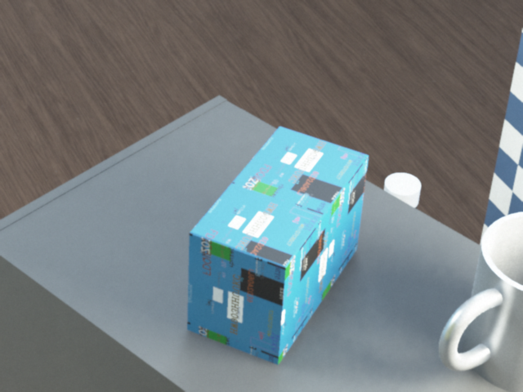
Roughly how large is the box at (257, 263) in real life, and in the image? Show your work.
Physical span ~ 14.0 cm
Opposite edges: (207, 337), (338, 145)
Span in the image = sqrt((338 - 207)**2 + (337 - 145)**2) = 232 px
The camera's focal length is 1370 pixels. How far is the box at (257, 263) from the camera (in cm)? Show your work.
Depth = focal length * physical span / span in the image = 1370 * 14.0 / 232 = 82.7 cm
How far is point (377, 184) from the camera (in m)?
2.509
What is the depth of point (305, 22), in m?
2.934
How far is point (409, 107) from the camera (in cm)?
270.6
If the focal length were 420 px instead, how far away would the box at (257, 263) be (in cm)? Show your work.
Depth = focal length * physical span / span in the image = 420 * 14.0 / 232 = 25.3 cm
